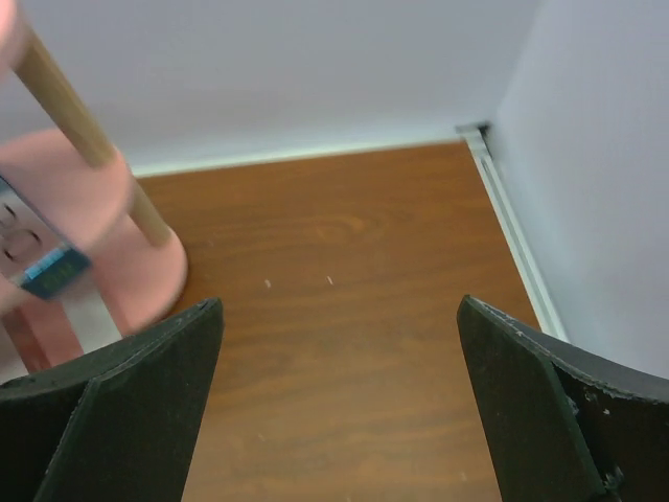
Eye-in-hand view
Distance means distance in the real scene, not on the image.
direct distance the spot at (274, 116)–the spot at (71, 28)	277 mm
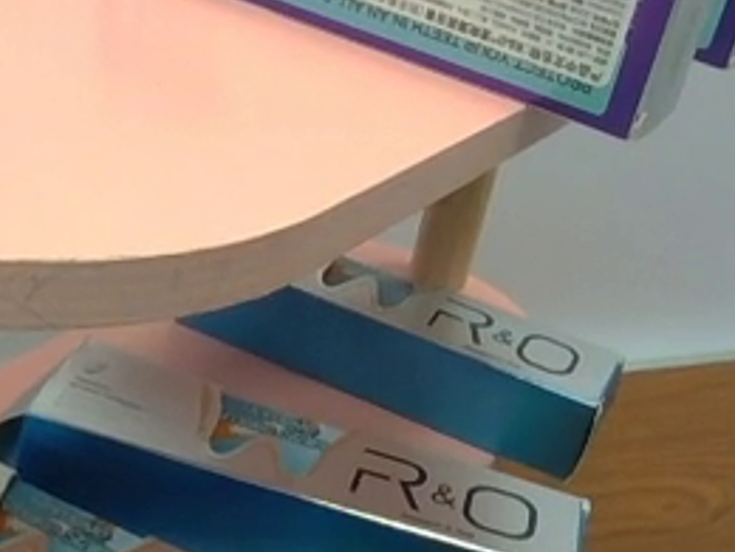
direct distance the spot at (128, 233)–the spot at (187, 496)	165 mm
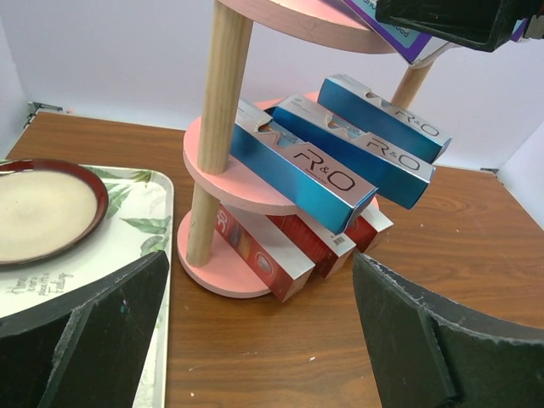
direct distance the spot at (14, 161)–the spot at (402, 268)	639 mm
